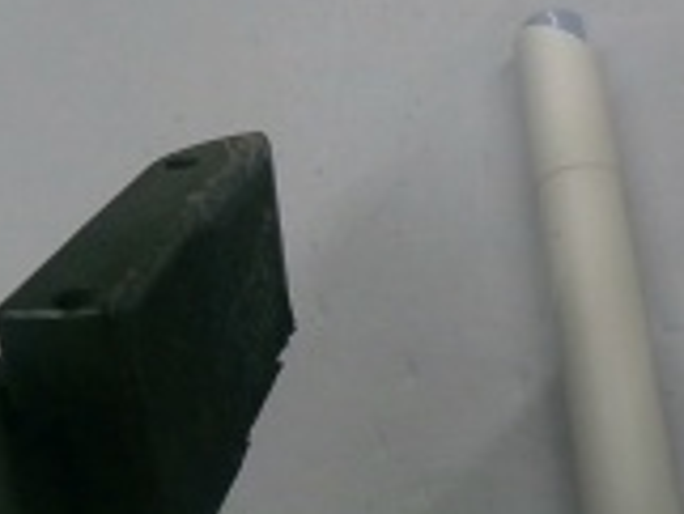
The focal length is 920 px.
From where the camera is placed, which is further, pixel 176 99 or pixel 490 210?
pixel 176 99

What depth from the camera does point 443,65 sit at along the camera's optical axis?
150 mm

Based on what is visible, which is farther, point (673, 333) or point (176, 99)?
point (176, 99)

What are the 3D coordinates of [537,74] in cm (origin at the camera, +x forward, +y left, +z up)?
(13.9, -3.0, 2.8)

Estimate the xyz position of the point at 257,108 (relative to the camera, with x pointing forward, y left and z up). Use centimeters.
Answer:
(15.9, 1.3, 2.5)

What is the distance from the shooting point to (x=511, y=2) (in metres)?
0.15

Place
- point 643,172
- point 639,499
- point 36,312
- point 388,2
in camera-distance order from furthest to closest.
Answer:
point 388,2 → point 643,172 → point 639,499 → point 36,312

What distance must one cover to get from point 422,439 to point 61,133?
3.32 inches

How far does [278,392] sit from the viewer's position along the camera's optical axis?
0.14m

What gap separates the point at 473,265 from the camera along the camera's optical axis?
13.7 cm

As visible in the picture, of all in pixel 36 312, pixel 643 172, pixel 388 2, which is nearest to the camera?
pixel 36 312

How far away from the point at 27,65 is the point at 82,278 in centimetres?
10.7

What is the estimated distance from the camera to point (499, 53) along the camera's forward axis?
0.15 meters

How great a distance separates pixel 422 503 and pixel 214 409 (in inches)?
1.84

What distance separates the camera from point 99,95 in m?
0.17

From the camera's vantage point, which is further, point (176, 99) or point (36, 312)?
point (176, 99)

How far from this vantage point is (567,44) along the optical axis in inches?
5.47

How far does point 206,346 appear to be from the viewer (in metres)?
0.09

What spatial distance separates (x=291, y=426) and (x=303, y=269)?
24mm

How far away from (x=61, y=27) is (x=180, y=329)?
110 mm

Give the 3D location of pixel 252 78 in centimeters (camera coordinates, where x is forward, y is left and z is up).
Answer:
(16.1, 1.4, 3.0)

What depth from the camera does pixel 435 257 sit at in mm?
139
